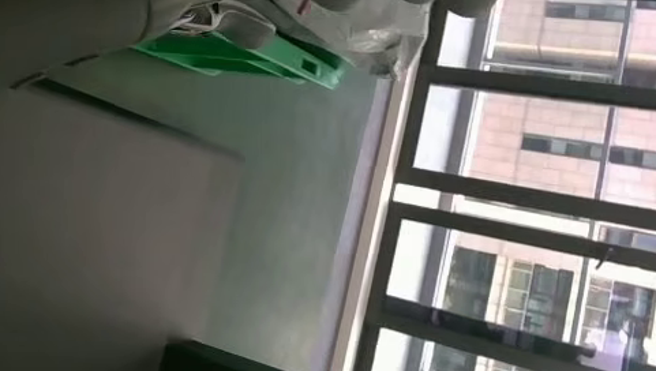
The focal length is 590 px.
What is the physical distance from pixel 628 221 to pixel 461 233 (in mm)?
561

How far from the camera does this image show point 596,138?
79.74 inches

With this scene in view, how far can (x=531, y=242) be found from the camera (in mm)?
2066

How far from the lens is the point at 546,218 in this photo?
2063mm

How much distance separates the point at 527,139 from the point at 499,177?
17.2 centimetres

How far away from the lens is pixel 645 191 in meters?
1.926

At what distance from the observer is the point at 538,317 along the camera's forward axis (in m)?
2.009

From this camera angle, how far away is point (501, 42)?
226.6 centimetres

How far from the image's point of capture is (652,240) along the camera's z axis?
74.80 inches

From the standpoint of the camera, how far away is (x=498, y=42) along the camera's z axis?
7.457 ft

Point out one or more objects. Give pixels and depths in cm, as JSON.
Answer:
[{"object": "brick building", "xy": [640, 36], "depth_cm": 203.6}]

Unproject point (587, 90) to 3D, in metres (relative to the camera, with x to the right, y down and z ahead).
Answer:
(0.937, -0.342, 2.073)

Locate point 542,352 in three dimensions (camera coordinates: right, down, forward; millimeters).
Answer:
(715, 554, 1980)

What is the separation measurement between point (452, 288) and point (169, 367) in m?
1.840

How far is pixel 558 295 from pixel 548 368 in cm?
24.1
